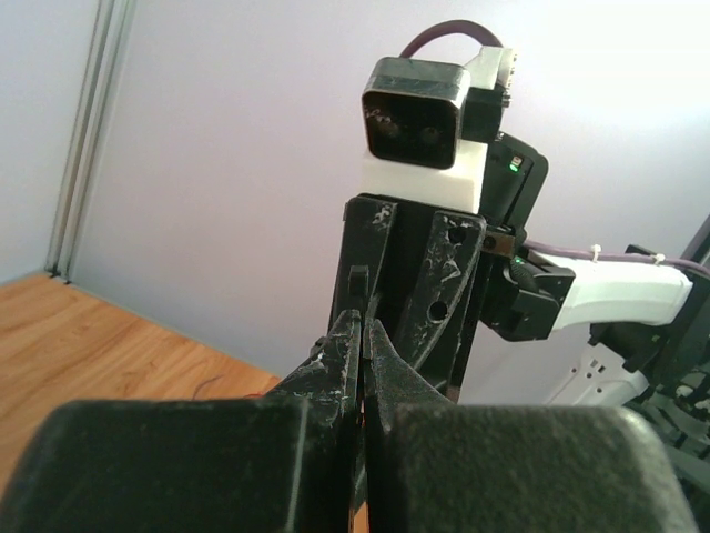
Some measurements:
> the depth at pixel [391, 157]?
That's 8 in.
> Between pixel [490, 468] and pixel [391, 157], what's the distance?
roughly 8 in
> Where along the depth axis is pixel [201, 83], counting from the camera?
The depth is 28 in.
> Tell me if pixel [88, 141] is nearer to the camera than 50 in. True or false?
true
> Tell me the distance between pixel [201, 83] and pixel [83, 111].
They're about 8 in apart.
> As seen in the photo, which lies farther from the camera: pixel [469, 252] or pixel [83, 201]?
Pixel [83, 201] sits farther back.
